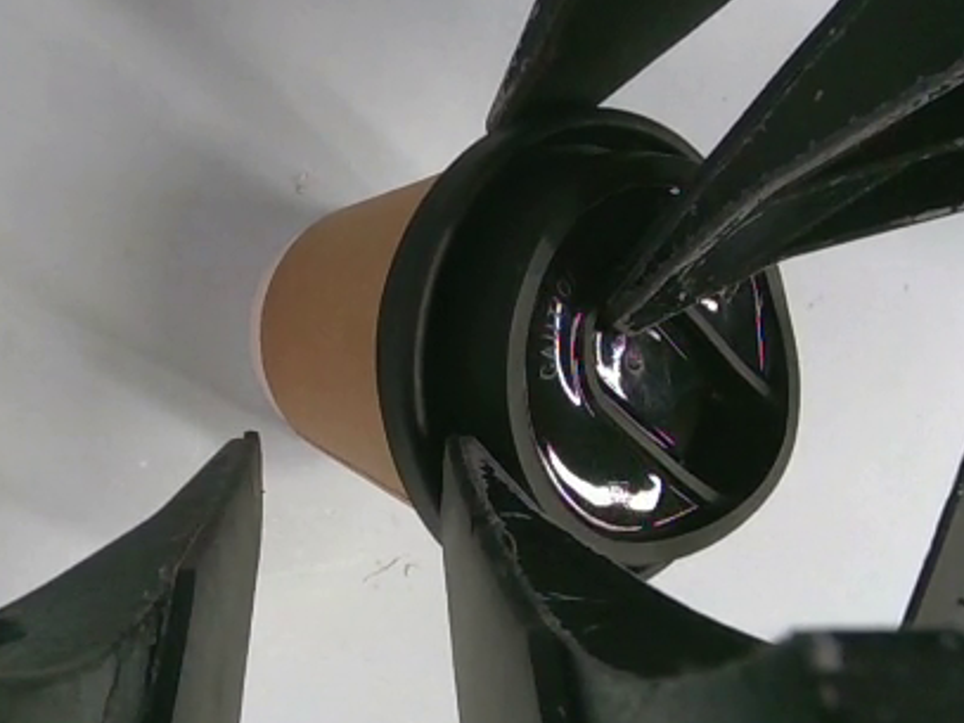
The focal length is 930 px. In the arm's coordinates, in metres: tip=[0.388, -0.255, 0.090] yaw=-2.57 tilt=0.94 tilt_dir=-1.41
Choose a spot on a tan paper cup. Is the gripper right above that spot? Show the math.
Tan paper cup: at (330, 342)
Spot straight below the gripper: (177, 409)
Gap right in the image ≈ 0.017 m
Gap up in the image ≈ 0.017 m
Image right, in the arm's axes = (cos(yaw), sin(yaw)) = (cos(-2.57), sin(-2.57)) = (-0.841, -0.541)
Image up, in the arm's axes = (-sin(yaw), cos(yaw)) = (0.541, -0.841)
Move = gap right × image right + gap up × image up = 0.017 × (-0.841, -0.541) + 0.017 × (0.541, -0.841) = (-0.005, -0.023) m
Target = tip + move = (0.388, -0.255) + (-0.005, -0.023) = (0.383, -0.278) m
Distance to move = √((-0.005)² + (-0.023)²) = 0.024 m
Lined up (within 0.02 m)? 0.024 ≥ 0.02, so no
